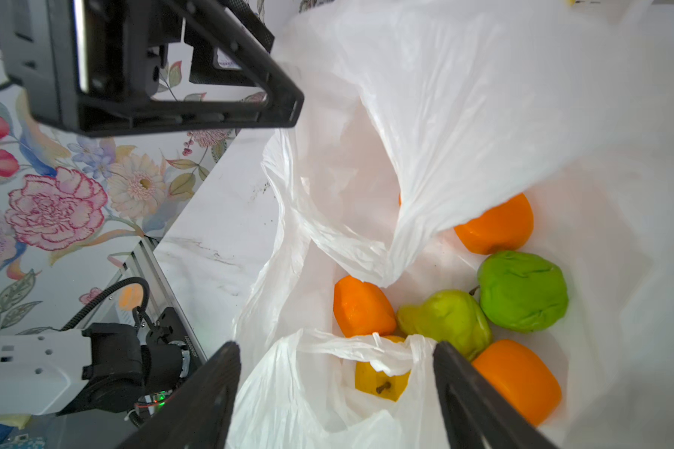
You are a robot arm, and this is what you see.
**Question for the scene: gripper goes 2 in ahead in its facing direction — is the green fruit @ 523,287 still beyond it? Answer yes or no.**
Yes

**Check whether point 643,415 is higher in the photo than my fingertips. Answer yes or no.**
No

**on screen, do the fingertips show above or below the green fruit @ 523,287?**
Below

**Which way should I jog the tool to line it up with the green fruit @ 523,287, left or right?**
Right

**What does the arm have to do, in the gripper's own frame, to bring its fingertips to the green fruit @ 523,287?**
Right by 6.5 in, down by 2.4 in and forward by 4.0 in

